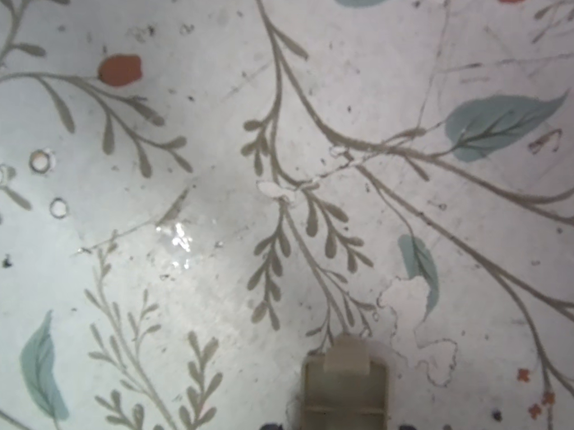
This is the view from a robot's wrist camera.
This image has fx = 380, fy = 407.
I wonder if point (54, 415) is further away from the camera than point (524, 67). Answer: Yep
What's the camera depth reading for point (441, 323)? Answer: It's about 9.6 centimetres away.
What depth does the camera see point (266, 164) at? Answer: Roughly 10.0 centimetres from the viewpoint.
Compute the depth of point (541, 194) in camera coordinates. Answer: Estimated at 9.1 centimetres.
